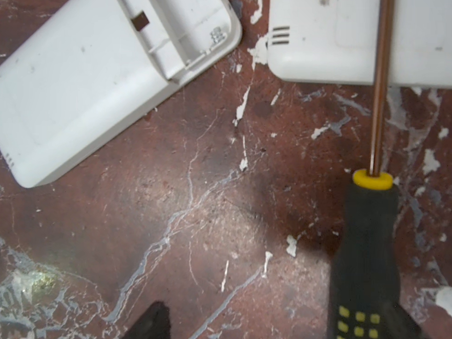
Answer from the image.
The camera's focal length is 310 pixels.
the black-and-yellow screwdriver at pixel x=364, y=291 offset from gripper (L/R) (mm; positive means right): 33
